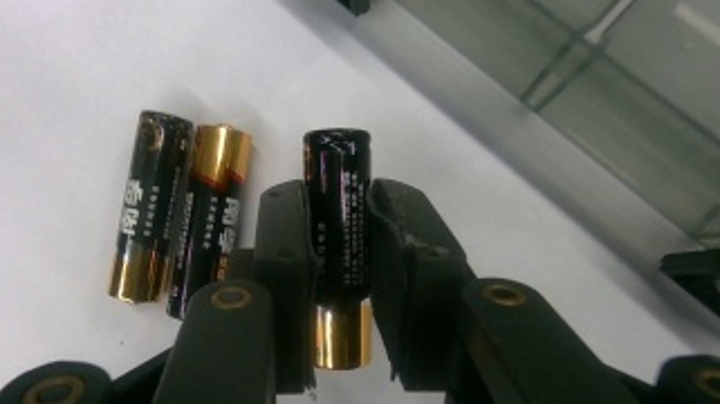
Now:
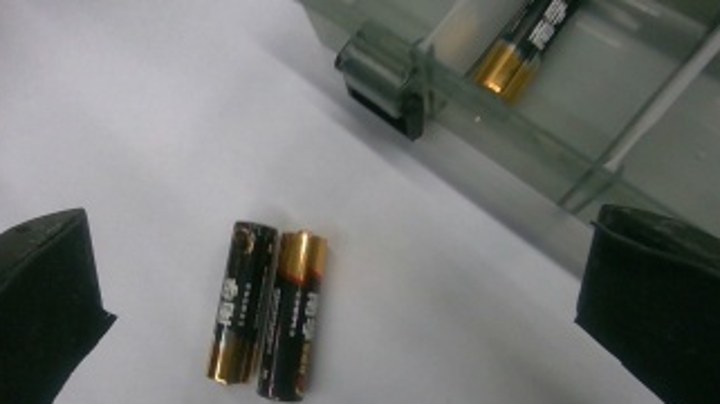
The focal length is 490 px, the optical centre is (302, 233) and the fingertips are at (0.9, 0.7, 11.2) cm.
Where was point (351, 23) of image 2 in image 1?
out of view
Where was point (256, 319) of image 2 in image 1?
[167, 229]
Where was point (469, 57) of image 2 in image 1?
out of view
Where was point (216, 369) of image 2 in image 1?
[119, 286]
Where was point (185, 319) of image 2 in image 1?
[86, 231]
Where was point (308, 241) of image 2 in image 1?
[227, 137]
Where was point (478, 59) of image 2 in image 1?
out of view
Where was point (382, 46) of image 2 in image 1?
out of view
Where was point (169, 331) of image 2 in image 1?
[68, 243]
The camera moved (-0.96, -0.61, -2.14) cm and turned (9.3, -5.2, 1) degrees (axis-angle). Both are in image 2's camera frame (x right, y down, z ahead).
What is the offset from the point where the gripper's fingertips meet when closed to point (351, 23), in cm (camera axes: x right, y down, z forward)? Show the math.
Match in image 1: out of view, so can't triangulate
Depth ≈ 12.4 cm
Right of the camera = (x - centre x) × depth / focal length = (351 - 302) × 12.4 / 490 = 1.2 cm
Down from the camera = (y - centre y) × depth / focal length = (23 - 233) × 12.4 / 490 = -5.3 cm
From the fingertips = (right, down, depth) - fingertips = (1.2, -5.3, 12.4) - (0.9, 0.7, 11.2) = (0.3, -6.0, 1.2) cm
Would the fingertips close on that exact spot? no
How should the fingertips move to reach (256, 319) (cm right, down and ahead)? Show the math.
Match in image 1: (167, 229)
Lens distortion: small
Without the rotation = (167, 229) rotated by (-9.3, 5.2, -1) degrees = (213, 310)
Disparity in x = 213 - 256 = -43 px
Pixels from centre = 213 - 302 = -89 px
Depth = (focal length × move right - pixels from centre × move ahead) / disparity = (490 × (-0.96) - (-89) × (-2.14)) / (-43) = (-470.4 - 190.46) / (-43) = -660.86 / (-43) = 15.4 cm
Right of the camera = (x - centre x) × depth / focal length = (256 - 302) × 15.4 / 490 = -1.4 cm
Down from the camera = (y - centre y) × depth / focal length = (319 - 233) × 15.4 / 490 = 2.7 cm
From the fingertips = (right, down, depth) - fingertips = (-1.4, 2.7, 15.4) - (0.9, 0.7, 11.2) = (-2.3, 2.0, 4.2) cm
Would the fingertips close on that exact spot? no
